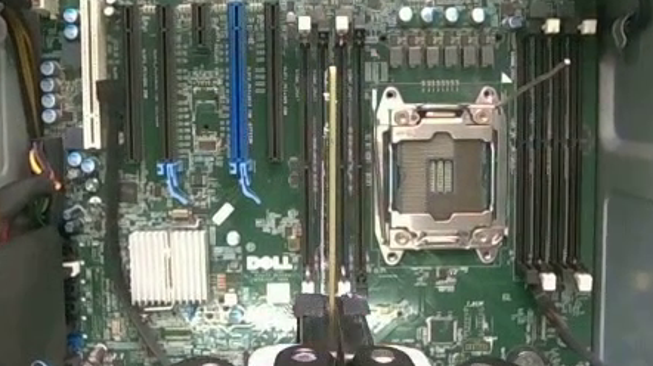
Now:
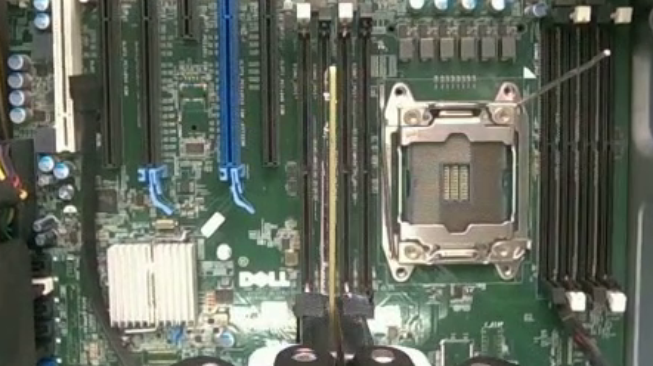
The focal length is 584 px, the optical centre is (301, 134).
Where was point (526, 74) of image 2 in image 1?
[504, 79]
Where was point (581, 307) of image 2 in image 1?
[552, 287]
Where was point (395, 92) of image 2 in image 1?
[386, 95]
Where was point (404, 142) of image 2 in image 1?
[394, 140]
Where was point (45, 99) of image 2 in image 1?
[72, 101]
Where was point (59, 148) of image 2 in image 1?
[87, 145]
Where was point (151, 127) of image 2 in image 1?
[168, 126]
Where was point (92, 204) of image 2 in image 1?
[115, 195]
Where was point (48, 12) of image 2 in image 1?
[76, 24]
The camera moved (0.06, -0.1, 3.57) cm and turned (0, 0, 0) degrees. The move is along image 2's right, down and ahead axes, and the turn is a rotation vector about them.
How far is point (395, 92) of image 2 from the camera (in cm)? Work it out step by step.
Same point in image 1: (386, 95)
Lens distortion: small
Corrected for the turn = (386, 95) rotated by (0, 0, 0) degrees = (386, 95)
Parallax in x = 386 - 395 = -9 px, too small to triangulate
Depth by eye ~ 30.1 cm
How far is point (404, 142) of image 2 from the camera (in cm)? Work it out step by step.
Same point in image 1: (394, 140)
Lens distortion: small
Corrected for the turn = (394, 140) rotated by (0, 0, 0) degrees = (394, 140)
Parallax in x = 394 - 404 = -10 px
Pixels from centre = 394 - 301 = 93 px
Depth = (focal length * move right - pixels from centre * move ahead) / parallax = (584 * 0.06 - 93 * 3.57) / (-10) = (35.04 - 332.01) / (-10) = -296.97 / (-10) = 29.7 cm
